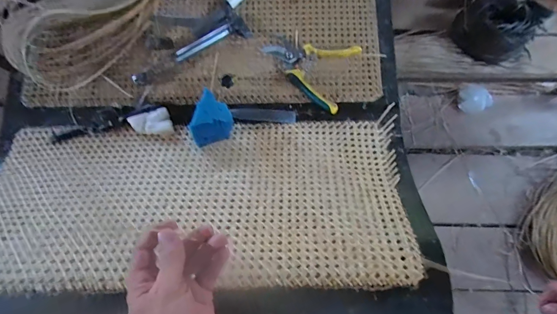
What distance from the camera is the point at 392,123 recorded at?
1.875 ft

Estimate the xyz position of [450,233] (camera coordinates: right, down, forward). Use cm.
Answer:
(69.7, 31.0, 120.9)

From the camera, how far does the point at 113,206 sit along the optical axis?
49.5 centimetres

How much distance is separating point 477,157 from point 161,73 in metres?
1.247

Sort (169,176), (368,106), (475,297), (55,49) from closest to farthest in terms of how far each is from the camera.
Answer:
(169,176), (368,106), (55,49), (475,297)

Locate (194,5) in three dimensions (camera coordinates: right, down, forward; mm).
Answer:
(-168, -305, 663)

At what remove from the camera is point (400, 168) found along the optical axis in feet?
1.730

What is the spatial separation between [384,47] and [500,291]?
111.2 centimetres

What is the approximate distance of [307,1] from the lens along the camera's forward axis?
64.5 centimetres

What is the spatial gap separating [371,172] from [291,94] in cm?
21.2

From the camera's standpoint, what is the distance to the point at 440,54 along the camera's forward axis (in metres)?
1.346

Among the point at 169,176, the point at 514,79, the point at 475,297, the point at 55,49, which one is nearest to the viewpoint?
the point at 169,176

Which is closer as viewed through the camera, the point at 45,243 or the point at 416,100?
the point at 45,243

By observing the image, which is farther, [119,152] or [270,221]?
[119,152]

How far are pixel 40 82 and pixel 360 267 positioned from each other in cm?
67.2

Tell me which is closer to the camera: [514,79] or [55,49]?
[55,49]

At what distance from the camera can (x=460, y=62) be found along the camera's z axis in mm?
1341

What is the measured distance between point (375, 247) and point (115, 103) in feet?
1.760

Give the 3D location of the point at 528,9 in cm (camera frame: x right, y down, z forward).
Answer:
(102.7, -60.5, 124.1)

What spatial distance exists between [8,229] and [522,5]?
5.806ft

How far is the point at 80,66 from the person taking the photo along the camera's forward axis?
64.8 centimetres

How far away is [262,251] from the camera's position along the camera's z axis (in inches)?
16.68

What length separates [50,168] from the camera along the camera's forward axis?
565mm
